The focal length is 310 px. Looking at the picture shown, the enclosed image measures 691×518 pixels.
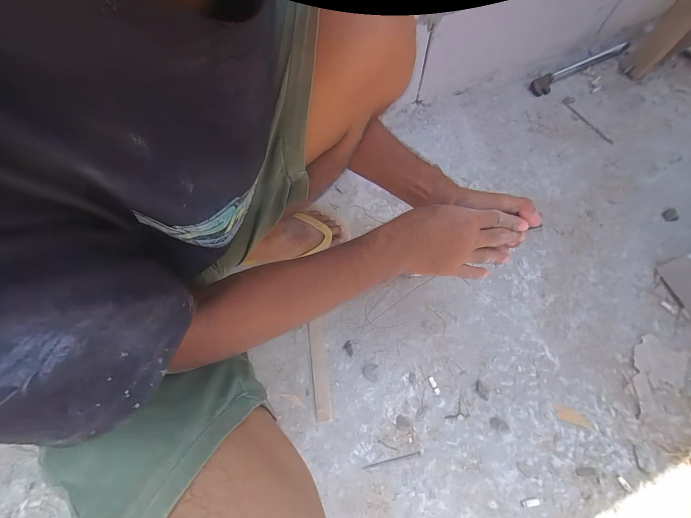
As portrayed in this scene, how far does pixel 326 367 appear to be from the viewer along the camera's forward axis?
57.7cm

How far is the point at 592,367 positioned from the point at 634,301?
0.171 metres

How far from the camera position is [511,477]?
0.515m

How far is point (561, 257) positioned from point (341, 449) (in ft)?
1.975

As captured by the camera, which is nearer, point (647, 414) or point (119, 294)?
point (119, 294)

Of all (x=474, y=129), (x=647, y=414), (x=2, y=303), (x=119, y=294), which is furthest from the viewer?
(x=474, y=129)

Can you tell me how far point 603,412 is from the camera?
0.548 m

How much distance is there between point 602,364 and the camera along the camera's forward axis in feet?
1.915

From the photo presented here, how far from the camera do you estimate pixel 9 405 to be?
146mm

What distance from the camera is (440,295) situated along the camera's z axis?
633 mm

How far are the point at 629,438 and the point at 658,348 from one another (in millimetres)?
170

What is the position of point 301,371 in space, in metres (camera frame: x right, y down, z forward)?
(-0.082, 0.211, 0.578)

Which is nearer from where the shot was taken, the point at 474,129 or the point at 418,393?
the point at 418,393

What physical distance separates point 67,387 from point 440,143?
828 millimetres

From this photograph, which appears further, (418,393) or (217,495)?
(418,393)

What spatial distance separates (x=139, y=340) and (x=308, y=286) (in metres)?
0.144

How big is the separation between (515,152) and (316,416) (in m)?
0.773

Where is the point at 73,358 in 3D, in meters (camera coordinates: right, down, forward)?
(-0.145, 0.053, 0.164)

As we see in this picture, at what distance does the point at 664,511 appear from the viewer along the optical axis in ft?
1.733

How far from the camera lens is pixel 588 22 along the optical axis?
2.885ft

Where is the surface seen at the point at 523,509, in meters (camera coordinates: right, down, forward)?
(0.288, 0.405, 0.499)

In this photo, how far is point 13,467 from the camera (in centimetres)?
51.8

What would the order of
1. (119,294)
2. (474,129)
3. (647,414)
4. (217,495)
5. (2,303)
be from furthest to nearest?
(474,129) > (647,414) > (217,495) > (119,294) > (2,303)
